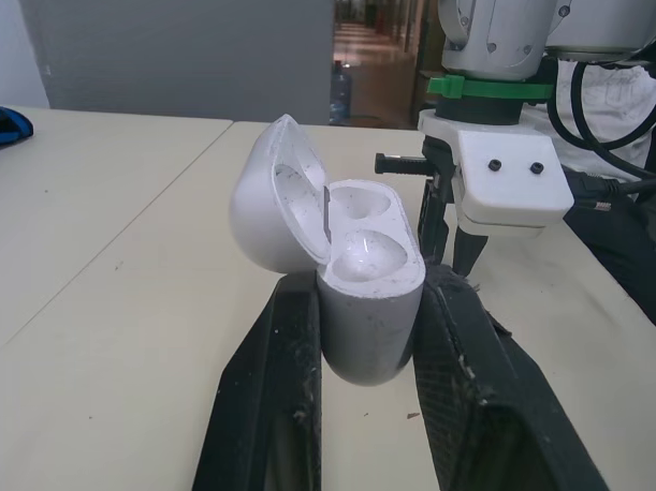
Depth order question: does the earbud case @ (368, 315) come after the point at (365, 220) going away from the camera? No
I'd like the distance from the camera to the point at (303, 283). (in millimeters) Estimated at 78 millimeters.
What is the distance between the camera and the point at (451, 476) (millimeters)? Maybe 68 millimeters.
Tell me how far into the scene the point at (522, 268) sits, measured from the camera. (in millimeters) The point at (522, 268) sits about 319 millimeters away.
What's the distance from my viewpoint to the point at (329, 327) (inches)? 3.2 inches from the camera.
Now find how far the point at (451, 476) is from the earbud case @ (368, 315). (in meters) roughly 0.029 meters
